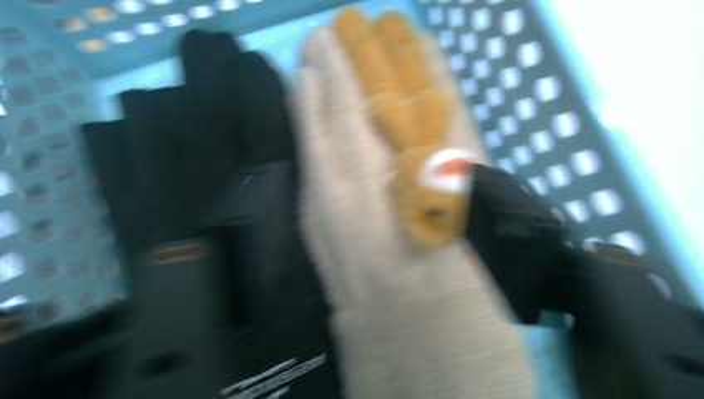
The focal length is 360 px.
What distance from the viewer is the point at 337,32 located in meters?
0.18

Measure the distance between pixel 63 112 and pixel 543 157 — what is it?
0.22 metres

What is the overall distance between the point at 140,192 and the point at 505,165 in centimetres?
16.8

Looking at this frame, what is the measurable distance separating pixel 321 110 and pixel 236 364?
0.12 m

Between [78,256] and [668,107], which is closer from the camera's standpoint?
[78,256]

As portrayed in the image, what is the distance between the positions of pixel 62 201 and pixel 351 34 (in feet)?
0.49

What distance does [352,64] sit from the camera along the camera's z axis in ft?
0.58

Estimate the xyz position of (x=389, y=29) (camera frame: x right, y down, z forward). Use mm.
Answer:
(20, -86, 182)

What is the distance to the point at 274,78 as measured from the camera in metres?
0.18

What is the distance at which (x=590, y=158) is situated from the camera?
0.12 meters

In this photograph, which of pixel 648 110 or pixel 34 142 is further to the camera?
pixel 648 110

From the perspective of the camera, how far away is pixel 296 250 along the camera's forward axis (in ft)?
0.53

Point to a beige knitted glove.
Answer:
(357, 206)

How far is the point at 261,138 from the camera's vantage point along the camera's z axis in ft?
0.55

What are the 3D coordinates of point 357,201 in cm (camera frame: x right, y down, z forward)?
(0.3, 0.1, 16.0)

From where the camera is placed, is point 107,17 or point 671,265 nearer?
point 671,265

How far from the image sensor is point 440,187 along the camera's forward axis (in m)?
0.14

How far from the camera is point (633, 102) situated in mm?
205
